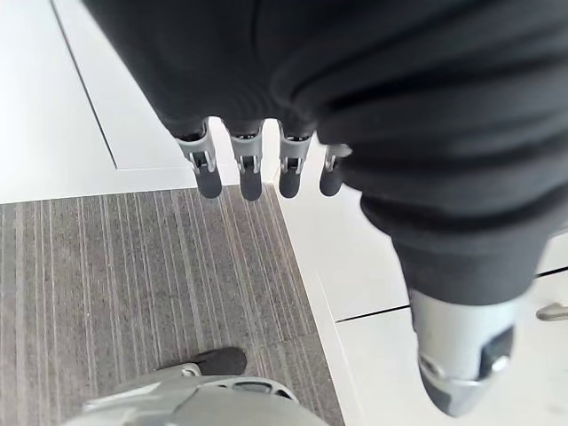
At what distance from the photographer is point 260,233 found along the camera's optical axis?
687mm

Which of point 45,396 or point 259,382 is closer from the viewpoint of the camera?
point 259,382

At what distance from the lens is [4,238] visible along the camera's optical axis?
20.67 inches

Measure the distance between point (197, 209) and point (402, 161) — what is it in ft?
2.156

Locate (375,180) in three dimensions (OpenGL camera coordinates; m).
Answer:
(0.021, 0.010, -0.068)

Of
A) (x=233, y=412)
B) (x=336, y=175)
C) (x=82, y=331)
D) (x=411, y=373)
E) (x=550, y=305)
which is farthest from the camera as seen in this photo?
(x=82, y=331)

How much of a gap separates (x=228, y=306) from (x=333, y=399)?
0.309m

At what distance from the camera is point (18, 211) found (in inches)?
21.69

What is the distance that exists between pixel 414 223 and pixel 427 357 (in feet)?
0.216

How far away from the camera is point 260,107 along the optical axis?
8.5 centimetres

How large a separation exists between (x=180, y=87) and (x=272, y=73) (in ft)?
0.097

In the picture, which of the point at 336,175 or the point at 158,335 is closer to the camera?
the point at 336,175

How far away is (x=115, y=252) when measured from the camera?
574 millimetres

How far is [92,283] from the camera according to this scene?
1.767ft

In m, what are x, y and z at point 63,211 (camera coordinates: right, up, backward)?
(-0.489, 0.017, -0.577)

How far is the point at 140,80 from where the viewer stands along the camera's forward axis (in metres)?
0.080

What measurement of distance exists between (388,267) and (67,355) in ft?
1.900

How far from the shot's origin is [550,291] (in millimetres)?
214

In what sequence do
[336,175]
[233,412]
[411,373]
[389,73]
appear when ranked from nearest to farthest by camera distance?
[389,73]
[233,412]
[336,175]
[411,373]

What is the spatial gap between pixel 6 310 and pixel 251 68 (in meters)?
0.685

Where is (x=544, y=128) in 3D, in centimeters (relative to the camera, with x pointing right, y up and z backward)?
(4.4, 1.6, -4.6)

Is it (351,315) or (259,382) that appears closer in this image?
(259,382)

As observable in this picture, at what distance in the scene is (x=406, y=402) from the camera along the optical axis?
1.351 ft
